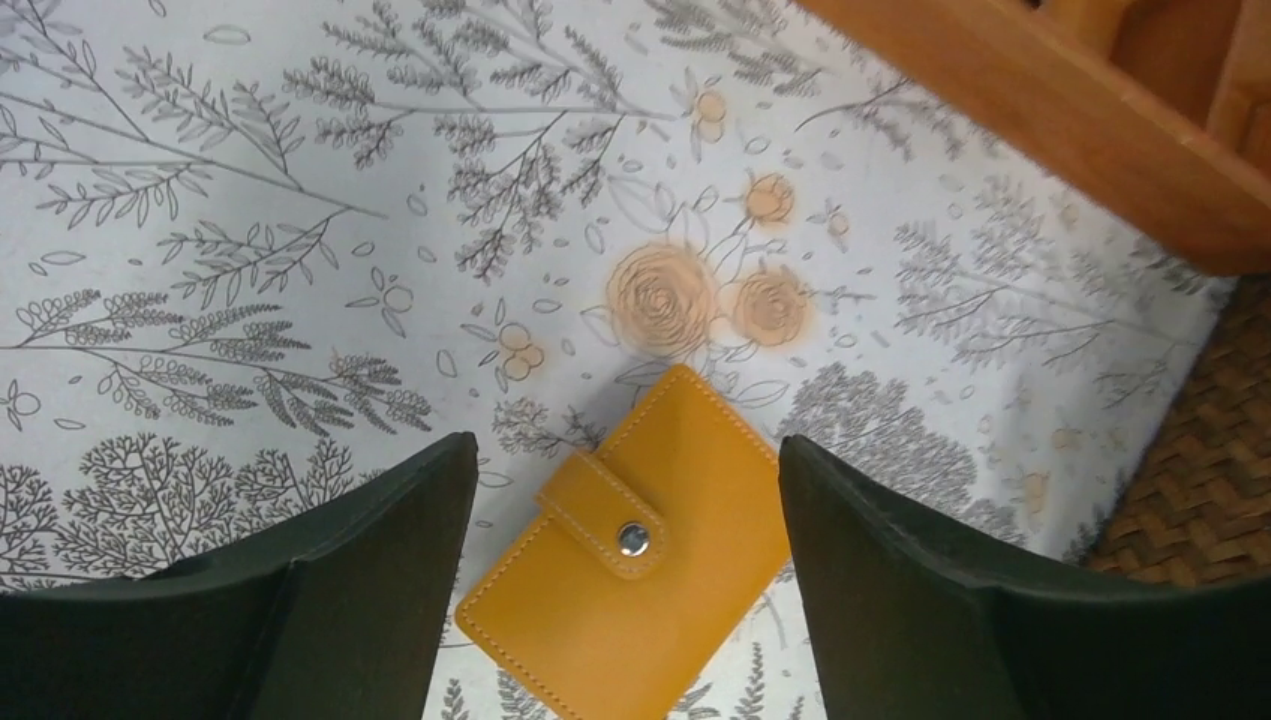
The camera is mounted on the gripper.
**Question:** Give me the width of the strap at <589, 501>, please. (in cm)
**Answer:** 2.1 centimetres

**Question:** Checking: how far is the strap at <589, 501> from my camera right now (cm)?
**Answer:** 19.1 centimetres

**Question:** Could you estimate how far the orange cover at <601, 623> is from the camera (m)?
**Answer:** 0.192 metres

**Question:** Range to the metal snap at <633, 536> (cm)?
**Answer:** 19.3 centimetres

